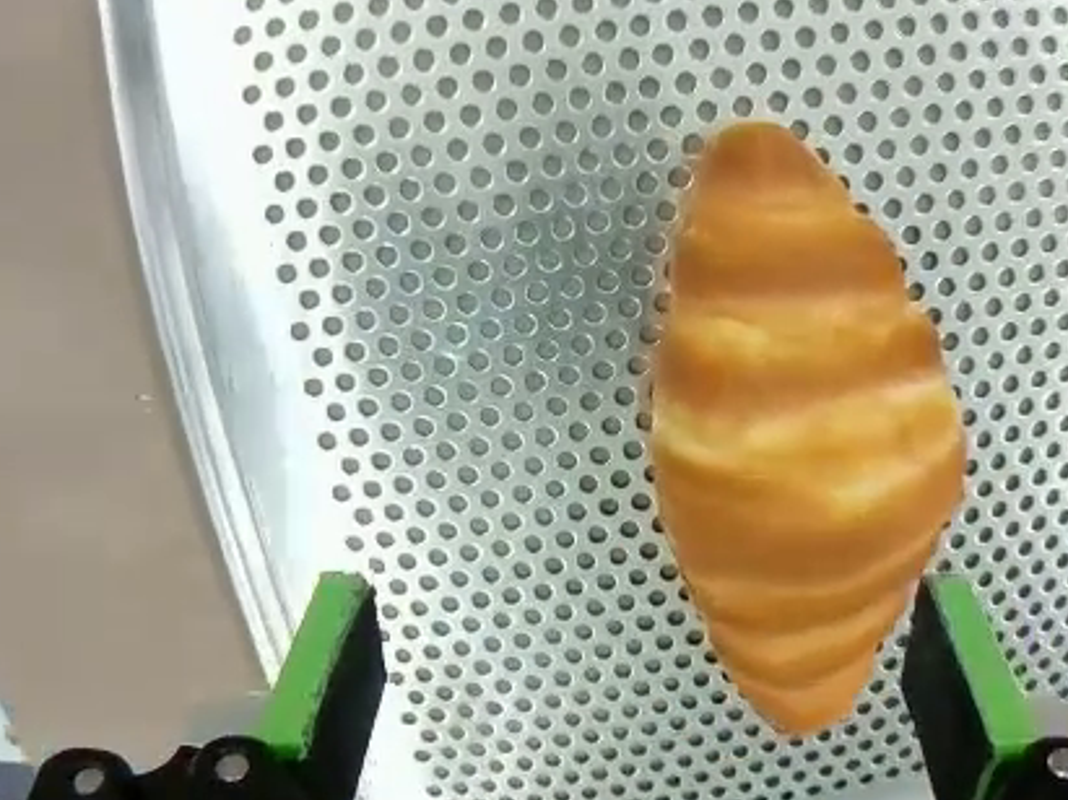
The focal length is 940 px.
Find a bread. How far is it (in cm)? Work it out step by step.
Location: (804, 406)
Endpoints: (652, 461), (946, 382)
Size in the image = √((946 − 652)² + (461 − 382)²) = 304 px
Physical size ≈ 6.2 cm
Distance from the camera = focal length × physical size ÷ size in the image = 940 × 6.2 ÷ 304 = 19.2 cm
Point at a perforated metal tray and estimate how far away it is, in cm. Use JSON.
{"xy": [432, 22], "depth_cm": 19.7}
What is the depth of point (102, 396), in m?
0.212
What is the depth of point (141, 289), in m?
0.207
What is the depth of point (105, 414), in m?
0.214
